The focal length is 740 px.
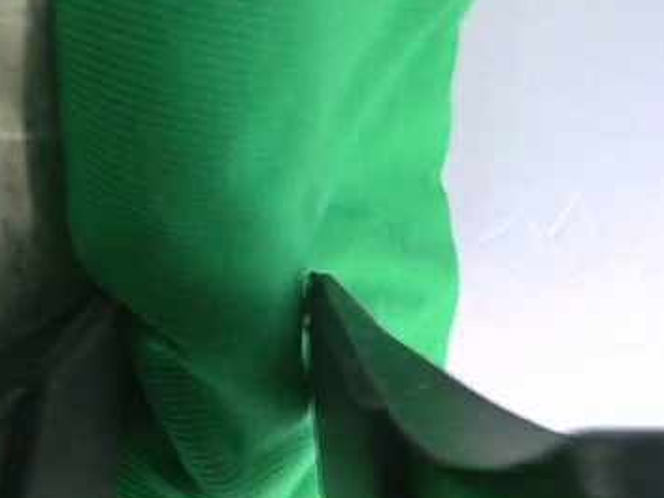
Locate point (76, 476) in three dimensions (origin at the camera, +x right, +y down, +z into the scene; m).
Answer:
(-0.033, 0.029, 0.094)

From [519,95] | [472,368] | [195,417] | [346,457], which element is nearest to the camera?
[346,457]

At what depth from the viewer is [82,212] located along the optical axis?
0.394ft

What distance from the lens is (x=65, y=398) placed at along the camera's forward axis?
0.088 m

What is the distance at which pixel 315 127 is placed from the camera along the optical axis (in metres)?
0.134

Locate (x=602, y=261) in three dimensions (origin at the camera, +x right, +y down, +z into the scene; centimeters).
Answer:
(10.3, 0.4, 29.8)

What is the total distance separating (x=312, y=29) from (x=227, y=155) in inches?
1.05

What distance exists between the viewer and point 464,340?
340 millimetres

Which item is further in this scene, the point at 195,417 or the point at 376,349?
the point at 195,417

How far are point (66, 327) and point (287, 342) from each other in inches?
1.78

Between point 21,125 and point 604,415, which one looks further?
point 604,415

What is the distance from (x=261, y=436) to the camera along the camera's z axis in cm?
13.9

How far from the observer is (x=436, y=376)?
0.315 ft

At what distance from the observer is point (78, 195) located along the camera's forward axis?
11.9 centimetres

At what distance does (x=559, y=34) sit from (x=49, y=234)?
0.679 ft

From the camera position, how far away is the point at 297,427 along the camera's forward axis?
0.149 metres

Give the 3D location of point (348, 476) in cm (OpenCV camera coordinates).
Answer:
(0.2, 2.5, 8.5)

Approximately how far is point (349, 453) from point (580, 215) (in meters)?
0.231

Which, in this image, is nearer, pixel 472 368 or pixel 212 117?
pixel 212 117

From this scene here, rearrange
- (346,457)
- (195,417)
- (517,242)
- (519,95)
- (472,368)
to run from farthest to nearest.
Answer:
(472,368), (517,242), (519,95), (195,417), (346,457)

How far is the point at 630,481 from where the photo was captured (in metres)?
0.034

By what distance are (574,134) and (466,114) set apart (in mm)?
40

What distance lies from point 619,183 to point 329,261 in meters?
0.150
